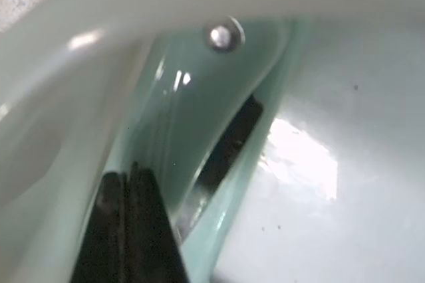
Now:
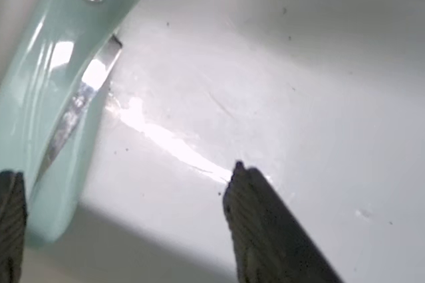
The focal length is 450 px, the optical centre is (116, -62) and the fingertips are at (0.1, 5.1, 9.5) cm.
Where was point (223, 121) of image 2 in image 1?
[422, 220]
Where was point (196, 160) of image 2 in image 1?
[375, 253]
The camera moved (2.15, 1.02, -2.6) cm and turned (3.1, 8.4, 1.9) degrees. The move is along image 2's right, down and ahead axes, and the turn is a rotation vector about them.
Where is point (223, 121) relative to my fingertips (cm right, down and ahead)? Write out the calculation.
In image 1: (422, 220)
Lens distortion: small
Corrected for the turn = (422, 220) rotated by (-3.1, -8.4, -1.9) degrees = (351, 220)
Shift in x = 351 - 223 = 128 px
Pixels from centre = 351 - 116 = 235 px
Depth = (focal length * move right - pixels from centre * move ahead) / shift = (450 * 2.15 - 235 * (-2.6)) / 128 = (967.5 - (-611)) / 128 = 1578.5 / 128 = 12.3 cm
Right of the camera ≈ 2.9 cm
Down from the camera ≈ 4.7 cm
Offset = (right, down, depth) - fingertips = (2.9, 4.7, 12.3) - (0.1, 5.1, 9.5) = (2.8, -0.4, 2.8) cm
Is that point where the fingertips would close? no
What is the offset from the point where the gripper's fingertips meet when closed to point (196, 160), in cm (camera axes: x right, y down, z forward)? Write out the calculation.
In image 1: (375, 253)
Lens distortion: small
Corrected for the turn = (375, 253) rotated by (-3.1, -8.4, -1.9) degrees = (311, 259)
Shift in x = 311 - 196 = 115 px
Pixels from centre = 311 - 116 = 195 px
Depth = (focal length * move right - pixels from centre * move ahead) / shift = (450 * 2.15 - 195 * (-2.6)) / 115 = (967.5 - (-507)) / 115 = 1474.5 / 115 = 12.8 cm
Right of the camera ≈ 2.3 cm
Down from the camera ≈ 6.0 cm
Offset = (right, down, depth) - fingertips = (2.3, 6.0, 12.8) - (0.1, 5.1, 9.5) = (2.2, 0.9, 3.3) cm
Is that point where the fingertips would close? no
